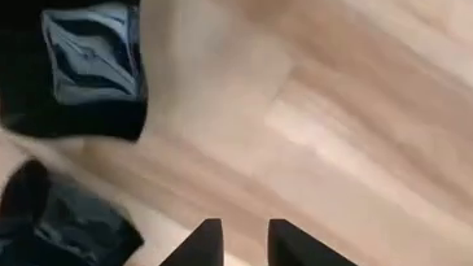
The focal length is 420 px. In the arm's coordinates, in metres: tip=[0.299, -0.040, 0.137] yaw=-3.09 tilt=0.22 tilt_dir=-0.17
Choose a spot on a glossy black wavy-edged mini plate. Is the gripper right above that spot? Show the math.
Glossy black wavy-edged mini plate: pixel (62, 20)
Going straight down, the gripper lands at: (282, 119)
Gap right in the image: about -0.120 m
Gap up in the image: about 0.054 m
Image right, in the arm's axes = (cos(yaw), sin(yaw)) = (cos(-3.09), sin(-3.09)) = (-0.999, -0.052)
Image up, in the arm's axes = (-sin(yaw), cos(yaw)) = (0.052, -0.999)
Move = gap right * image right + gap up * image up = -0.120 * (-0.999, -0.052) + 0.054 * (0.052, -0.999) = (0.123, -0.048) m
Goal = tip + move = (0.299, -0.040) + (0.123, -0.048) = (0.422, -0.088) m
Distance to move = sqrt(0.123^2 + (-0.048)^2) = 0.132 m
Lined up (within 0.02 m)? 0.132 >= 0.02, so no
